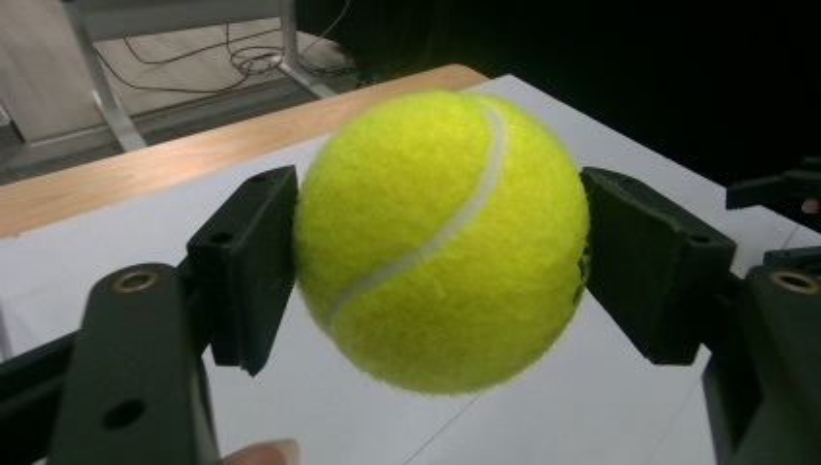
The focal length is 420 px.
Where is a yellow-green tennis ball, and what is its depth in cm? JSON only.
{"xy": [440, 223], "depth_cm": 7.9}
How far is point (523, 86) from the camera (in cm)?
60.8
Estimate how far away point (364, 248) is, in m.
0.083
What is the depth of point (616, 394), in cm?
27.7
